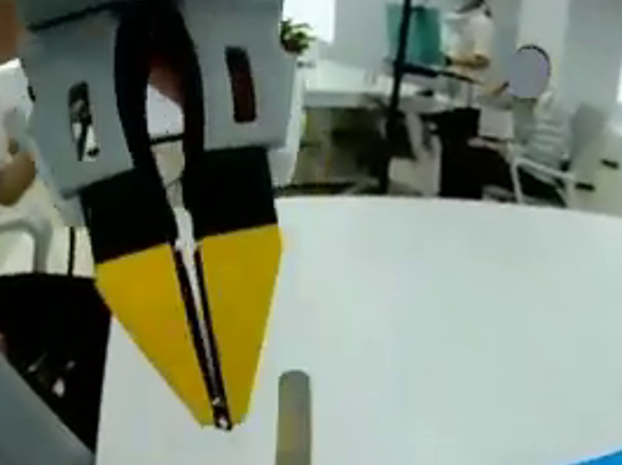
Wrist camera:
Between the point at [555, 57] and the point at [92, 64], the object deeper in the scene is the point at [555, 57].
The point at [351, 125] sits 106.6 inches from the camera.
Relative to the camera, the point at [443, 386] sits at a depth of 15.6 inches.
